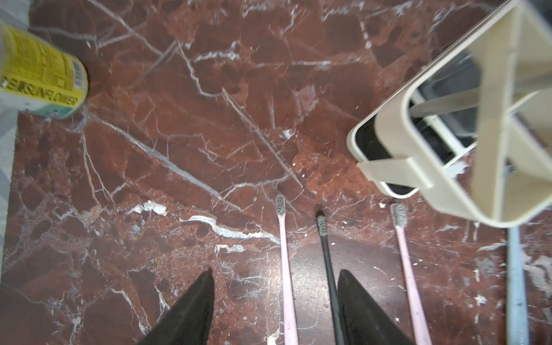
the surface at 354,293 or the surface at 245,235 in front:
The surface at 354,293
the surface at 312,94 or the surface at 103,89 in front:
The surface at 312,94
distance the surface at 312,94 to the surface at 354,293:
19 cm
